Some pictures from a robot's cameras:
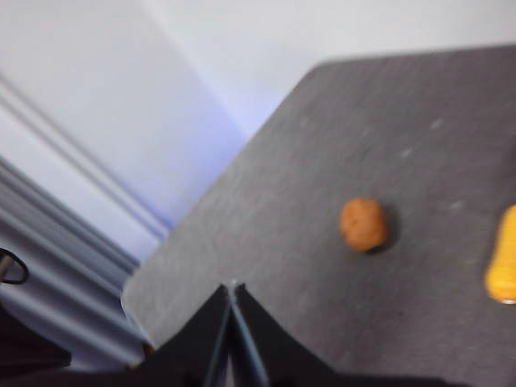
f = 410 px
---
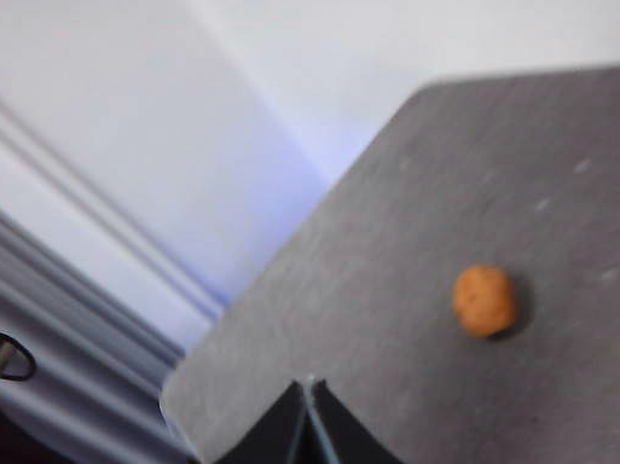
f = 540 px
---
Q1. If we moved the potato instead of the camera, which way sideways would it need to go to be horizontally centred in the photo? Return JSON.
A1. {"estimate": "left"}

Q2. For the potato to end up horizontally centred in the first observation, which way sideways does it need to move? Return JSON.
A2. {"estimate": "left"}

